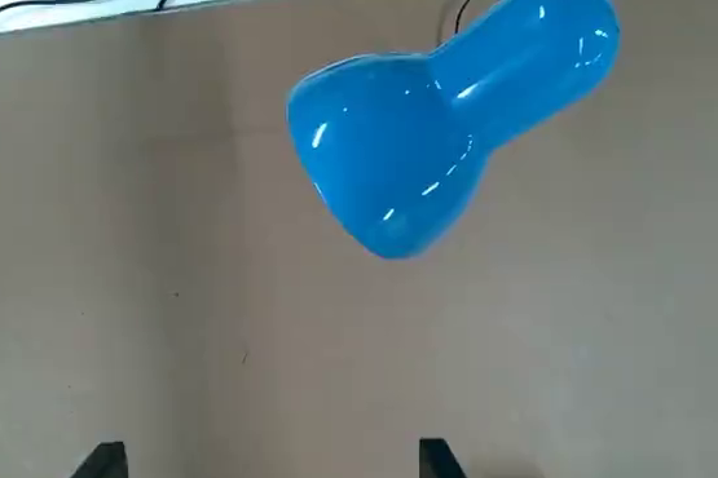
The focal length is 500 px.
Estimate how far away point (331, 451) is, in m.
0.547
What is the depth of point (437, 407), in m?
0.545
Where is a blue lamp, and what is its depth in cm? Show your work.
Location: (397, 131)
Edges: (315, 188), (619, 37)
Apparent span = sqrt((619 - 315)**2 + (188 - 37)**2) = 339 px
Real span ~ 13.6 cm
Distance = focal length * real span / apparent span = 500 * 13.6 / 339 = 20.1 cm
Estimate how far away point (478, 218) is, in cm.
53.8
